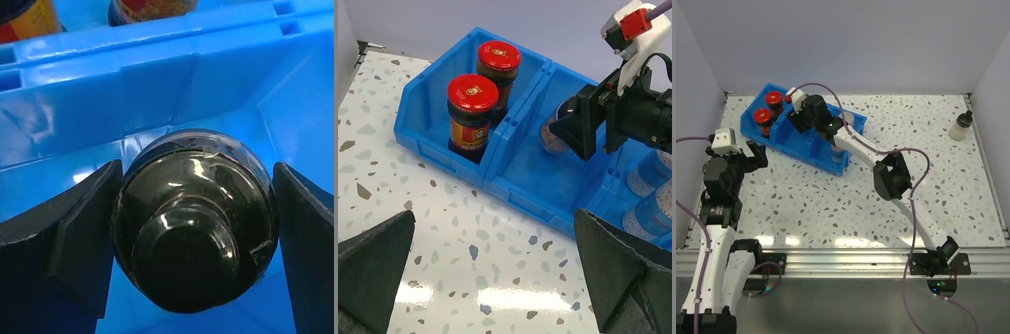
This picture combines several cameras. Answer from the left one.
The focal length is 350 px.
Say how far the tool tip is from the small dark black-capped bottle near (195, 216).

59 millimeters from the fingertips.

